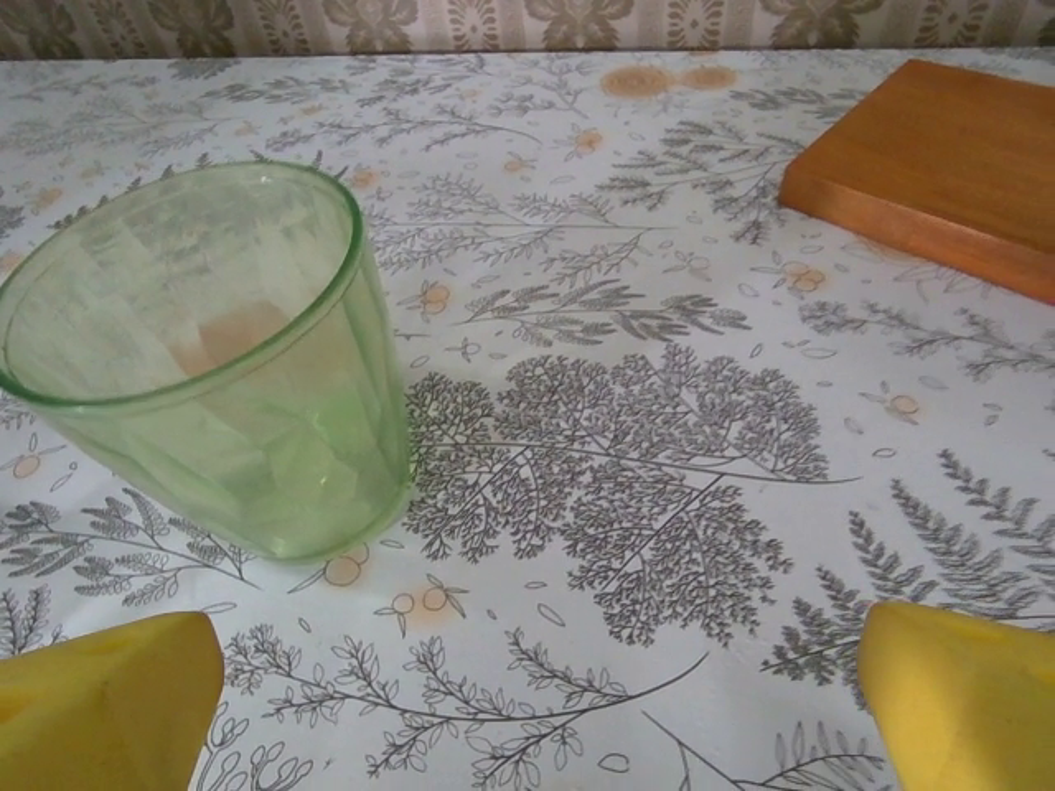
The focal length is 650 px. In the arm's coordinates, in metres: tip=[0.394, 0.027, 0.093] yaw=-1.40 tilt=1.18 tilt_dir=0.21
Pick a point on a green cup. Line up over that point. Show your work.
Green cup: at (195, 330)
Going straight down, the gripper lands at: (573, 767)
Error right in the image ≈ -0.098 m
Error up in the image ≈ 0.100 m
Image right, in the arm's axes = (cos(yaw), sin(yaw)) = (cos(-1.40), sin(-1.40)) = (0.170, -0.985)
Image up, in the arm's axes = (-sin(yaw), cos(yaw)) = (0.985, 0.170)
Move = error right × image right + error up × image up = -0.098 × (0.170, -0.985) + 0.100 × (0.985, 0.170) = (0.082, 0.114) m
Target = tip + move = (0.394, 0.027) + (0.082, 0.114) = (0.476, 0.141) m
Length of the move = √(0.082² + 0.114²) = 0.140 m
Lined up before moving (within 0.02 m)? 0.140 ≥ 0.02, so no
